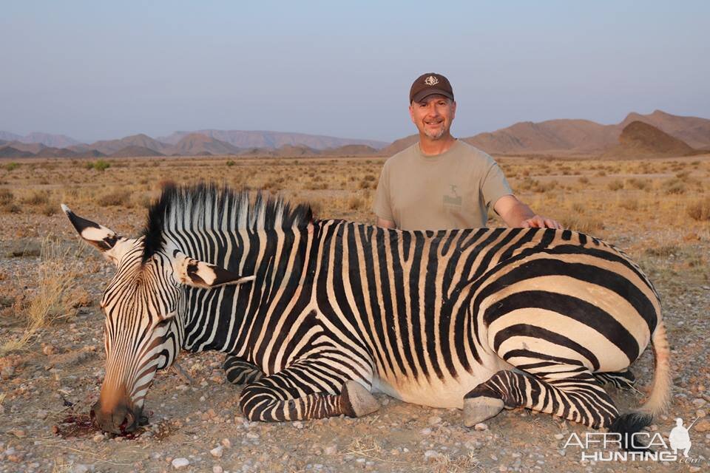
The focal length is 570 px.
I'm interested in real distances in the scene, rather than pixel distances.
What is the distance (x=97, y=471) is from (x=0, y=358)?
2288 mm

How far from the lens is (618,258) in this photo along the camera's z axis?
3.80 meters

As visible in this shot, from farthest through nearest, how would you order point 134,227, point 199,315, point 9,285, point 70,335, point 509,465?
1. point 134,227
2. point 9,285
3. point 70,335
4. point 199,315
5. point 509,465

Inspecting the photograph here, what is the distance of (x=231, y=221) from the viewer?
4.32m

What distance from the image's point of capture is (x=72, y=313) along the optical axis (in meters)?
6.06

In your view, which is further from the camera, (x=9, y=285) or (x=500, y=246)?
(x=9, y=285)

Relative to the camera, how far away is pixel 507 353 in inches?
144

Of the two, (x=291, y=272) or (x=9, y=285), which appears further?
(x=9, y=285)

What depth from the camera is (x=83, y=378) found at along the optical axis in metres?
4.60

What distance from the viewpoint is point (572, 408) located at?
3590 mm

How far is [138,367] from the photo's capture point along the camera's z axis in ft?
10.8

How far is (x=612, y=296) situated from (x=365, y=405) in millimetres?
1762

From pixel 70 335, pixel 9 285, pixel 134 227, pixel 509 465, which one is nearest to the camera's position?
pixel 509 465

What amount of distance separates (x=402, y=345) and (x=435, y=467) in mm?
909

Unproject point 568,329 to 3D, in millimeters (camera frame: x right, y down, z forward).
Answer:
(1328, 582, 3529)

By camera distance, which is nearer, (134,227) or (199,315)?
(199,315)

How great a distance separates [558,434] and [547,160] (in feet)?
252

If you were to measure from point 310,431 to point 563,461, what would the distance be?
1.57m

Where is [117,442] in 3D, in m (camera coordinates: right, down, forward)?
(-1.47, 1.27, 3.51)

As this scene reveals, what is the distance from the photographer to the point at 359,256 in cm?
416

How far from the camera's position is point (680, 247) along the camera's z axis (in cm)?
953

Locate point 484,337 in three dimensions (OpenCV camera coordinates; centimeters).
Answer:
(85, 67, 375)

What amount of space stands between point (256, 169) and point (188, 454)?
43948 mm
